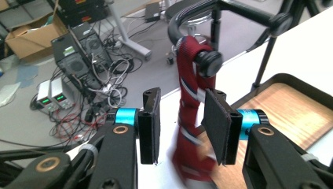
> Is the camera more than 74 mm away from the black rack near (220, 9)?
yes
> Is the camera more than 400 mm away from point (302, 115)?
no
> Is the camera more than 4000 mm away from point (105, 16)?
no
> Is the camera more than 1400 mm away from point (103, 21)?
yes
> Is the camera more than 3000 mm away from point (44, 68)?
no
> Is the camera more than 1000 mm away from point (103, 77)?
yes
